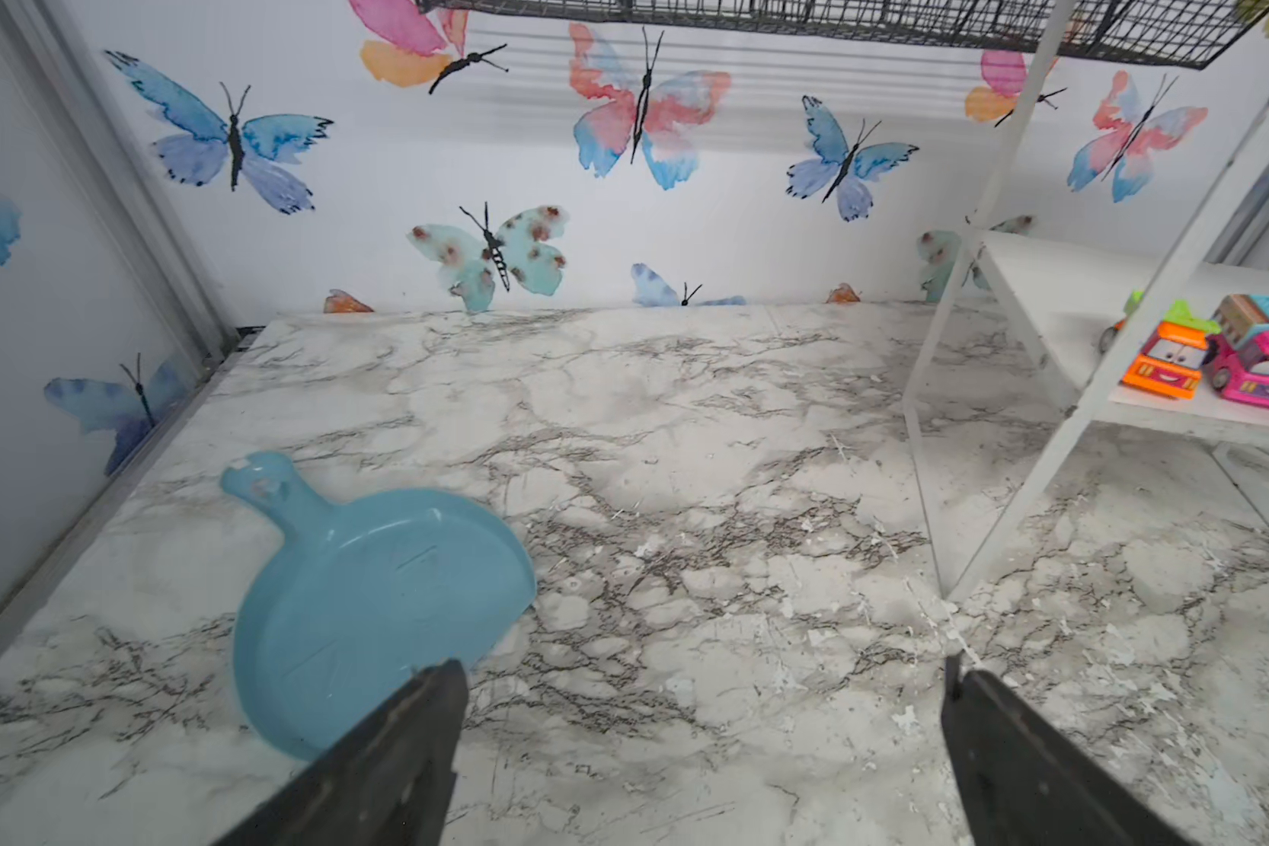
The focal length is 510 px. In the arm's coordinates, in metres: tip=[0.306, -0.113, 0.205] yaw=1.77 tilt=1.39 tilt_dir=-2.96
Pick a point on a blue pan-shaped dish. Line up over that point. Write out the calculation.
Blue pan-shaped dish: pixel (375, 597)
Spot straight below the gripper: below the image
Error right in the image ≈ -0.173 m
Error up in the image ≈ 0.129 m
Image right, in the arm's axes = (cos(yaw), sin(yaw)) = (cos(1.77), sin(1.77)) = (-0.198, 0.980)
Image up, in the arm's axes = (-sin(yaw), cos(yaw)) = (-0.980, -0.198)
Move = error right * image right + error up * image up = -0.173 * (-0.198, 0.980) + 0.129 * (-0.980, -0.198) = (-0.092, -0.195) m
Goal = tip + move = (0.306, -0.113) + (-0.092, -0.195) = (0.214, -0.308) m
Length of the move = sqrt((-0.092)^2 + (-0.195)^2) = 0.216 m
Lined up to begin with (within 0.02 m)? 0.216 >= 0.02, so no
